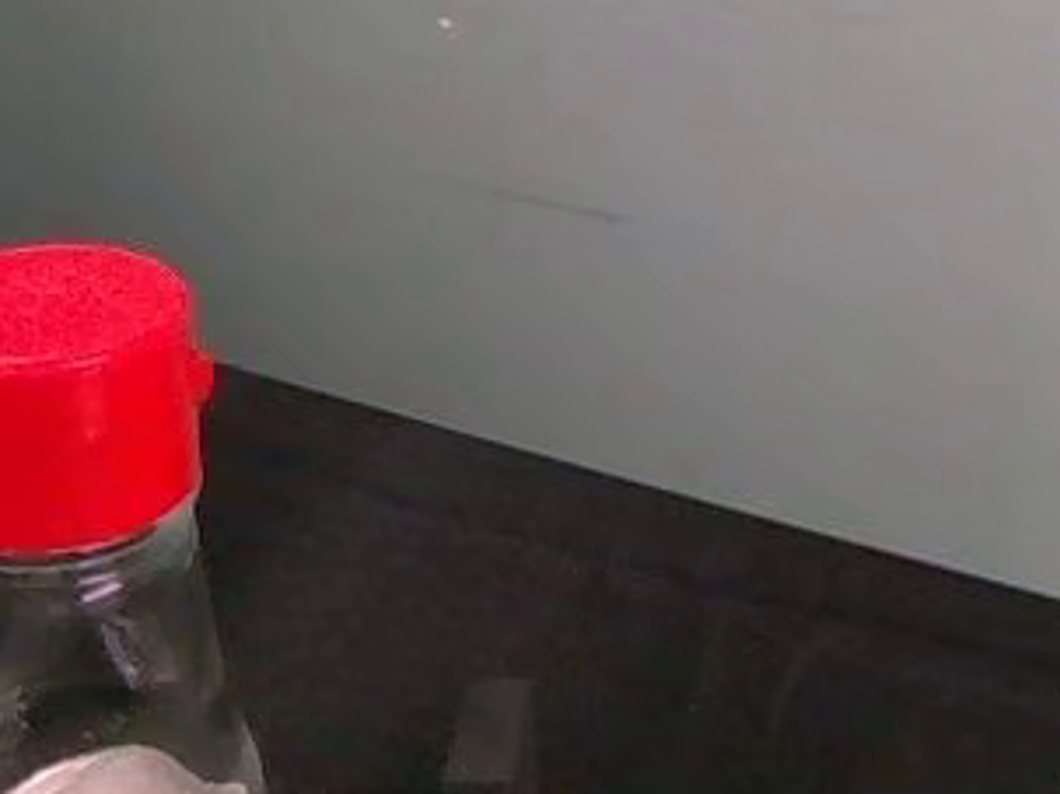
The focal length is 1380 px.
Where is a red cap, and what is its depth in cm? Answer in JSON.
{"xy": [54, 376], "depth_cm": 13.2}
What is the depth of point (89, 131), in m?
0.828
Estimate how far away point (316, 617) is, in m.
0.365
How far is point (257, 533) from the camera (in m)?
0.394
